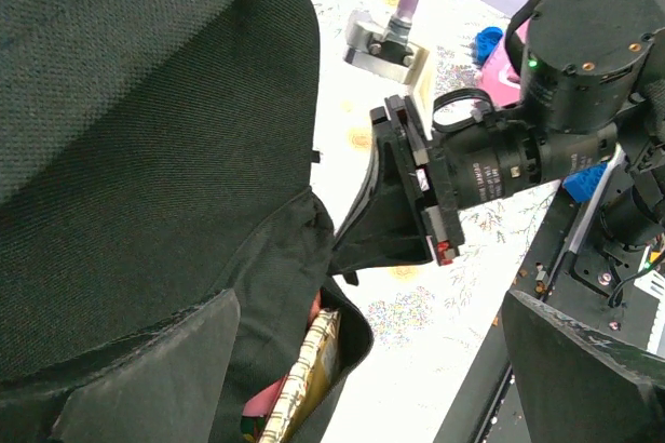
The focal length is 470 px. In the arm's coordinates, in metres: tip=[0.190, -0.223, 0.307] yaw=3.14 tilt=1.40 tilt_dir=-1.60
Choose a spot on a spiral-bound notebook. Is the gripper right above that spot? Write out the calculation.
Spiral-bound notebook: at (309, 380)
Going straight down, the gripper lands at: (317, 409)
Error right in the image ≈ -0.006 m
Error up in the image ≈ 0.017 m
Image right, in the arm's axes = (cos(yaw), sin(yaw)) = (cos(3.14), sin(3.14)) = (-1.000, 0.002)
Image up, in the arm's axes = (-sin(yaw), cos(yaw)) = (-0.002, -1.000)
Move = error right × image right + error up × image up = -0.006 × (-1.000, 0.002) + 0.017 × (-0.002, -1.000) = (0.006, -0.017) m
Goal = tip + move = (0.190, -0.223) + (0.006, -0.017) = (0.196, -0.240) m
Length of the move = √(0.006² + (-0.017)²) = 0.018 m
Lined up (within 0.02 m)? 0.018 < 0.02, so yes
